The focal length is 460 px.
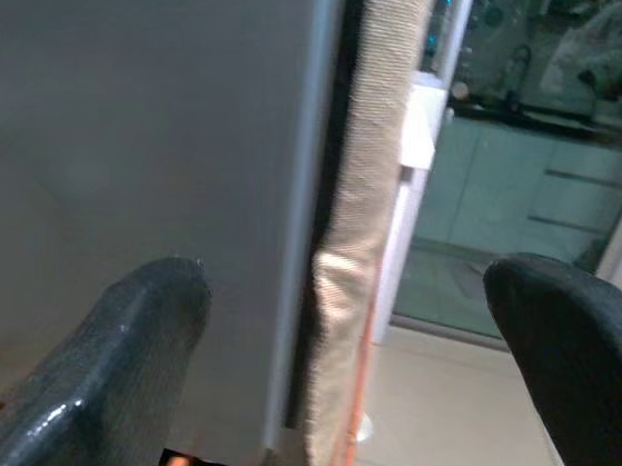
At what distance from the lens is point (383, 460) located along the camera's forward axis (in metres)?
0.978

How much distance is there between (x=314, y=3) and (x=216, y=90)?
49mm

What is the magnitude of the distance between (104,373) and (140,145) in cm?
14.5

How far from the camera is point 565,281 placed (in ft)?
0.252

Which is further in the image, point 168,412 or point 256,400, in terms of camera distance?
point 256,400

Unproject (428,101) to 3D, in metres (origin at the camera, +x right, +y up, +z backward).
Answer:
(0.266, 0.294, -1.002)

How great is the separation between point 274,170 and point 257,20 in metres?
0.057

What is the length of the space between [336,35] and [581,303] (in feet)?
0.429

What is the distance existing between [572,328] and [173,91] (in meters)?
0.159

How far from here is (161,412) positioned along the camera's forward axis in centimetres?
7.5

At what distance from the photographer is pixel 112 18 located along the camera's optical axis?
0.169 m

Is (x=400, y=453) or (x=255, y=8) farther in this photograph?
(x=400, y=453)

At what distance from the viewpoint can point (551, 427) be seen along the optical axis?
3.08 inches

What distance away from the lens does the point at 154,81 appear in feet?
0.578

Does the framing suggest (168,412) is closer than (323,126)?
Yes

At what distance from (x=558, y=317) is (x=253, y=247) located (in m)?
0.140

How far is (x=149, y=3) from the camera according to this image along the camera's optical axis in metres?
0.165

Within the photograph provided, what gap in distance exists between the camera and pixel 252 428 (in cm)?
25.2

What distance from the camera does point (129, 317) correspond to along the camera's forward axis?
0.068 meters

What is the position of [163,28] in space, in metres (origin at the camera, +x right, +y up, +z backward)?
(-0.055, 0.077, -0.168)

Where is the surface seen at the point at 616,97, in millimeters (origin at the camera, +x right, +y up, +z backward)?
(763, 339, -1100)

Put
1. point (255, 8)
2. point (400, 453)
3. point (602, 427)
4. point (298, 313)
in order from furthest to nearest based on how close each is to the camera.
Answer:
point (400, 453) → point (298, 313) → point (255, 8) → point (602, 427)

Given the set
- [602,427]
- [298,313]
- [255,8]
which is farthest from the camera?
[298,313]
